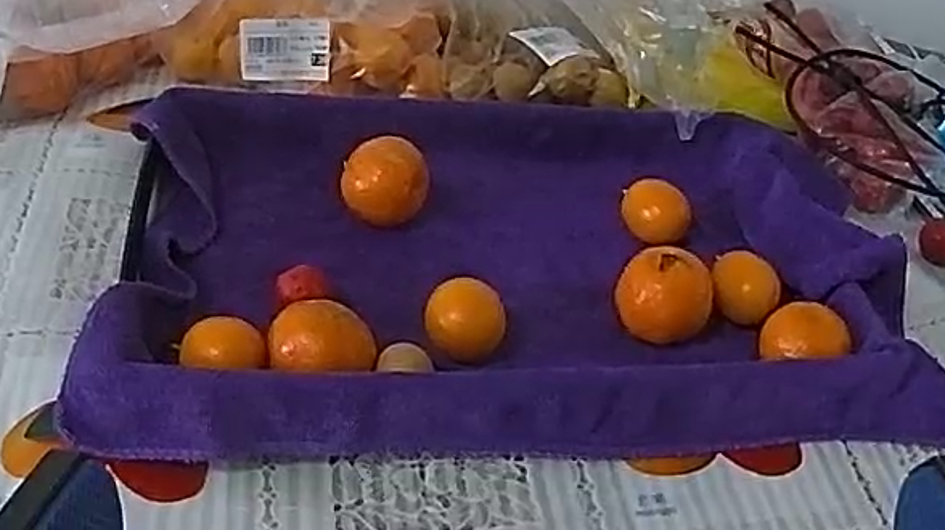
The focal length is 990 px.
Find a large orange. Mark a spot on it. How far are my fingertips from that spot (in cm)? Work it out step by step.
Where the fingertips would meet: at (506, 443), depth ~ 13.1 cm
Large orange: at (664, 291), depth ~ 42.3 cm
Forward = object depth - fingertip depth = 42.3 - 13.1 = 29.2 cm
Right of the fingertips ~ 6.8 cm
Down from the fingertips ~ 1.1 cm
Distance = sqrt(forward**2 + right**2 + down**2) = sqrt(29.2**2 + 6.8**2 + 1.1**2) = 30.0 cm
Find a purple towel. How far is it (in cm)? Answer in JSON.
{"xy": [245, 167], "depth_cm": 49.8}
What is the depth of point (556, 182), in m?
0.533
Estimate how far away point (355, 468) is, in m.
0.361
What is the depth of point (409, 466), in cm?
36.6
